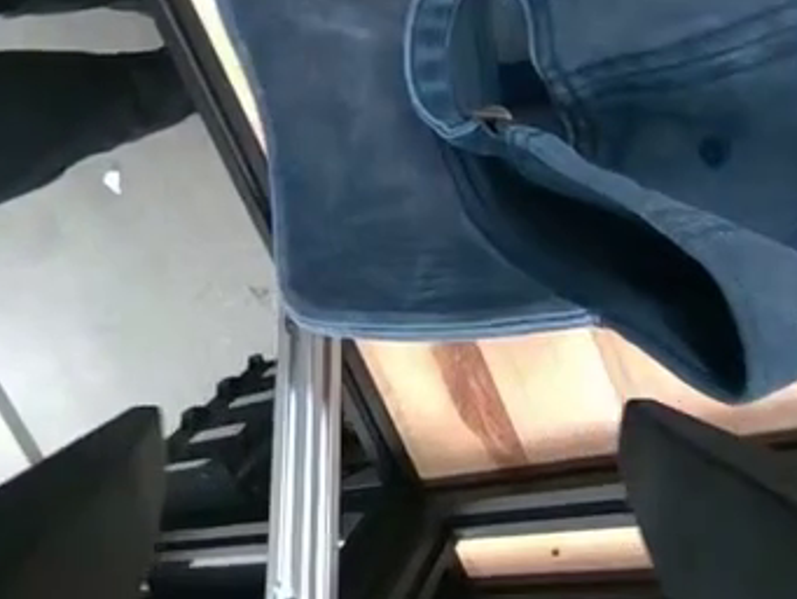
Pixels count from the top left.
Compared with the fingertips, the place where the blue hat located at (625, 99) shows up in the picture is higher.
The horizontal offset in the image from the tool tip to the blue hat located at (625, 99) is 2.9 inches to the right.
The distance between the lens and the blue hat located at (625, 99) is 8.8 inches.
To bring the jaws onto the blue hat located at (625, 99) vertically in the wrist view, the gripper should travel 1.4 inches up.
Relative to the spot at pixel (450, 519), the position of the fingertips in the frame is higher.
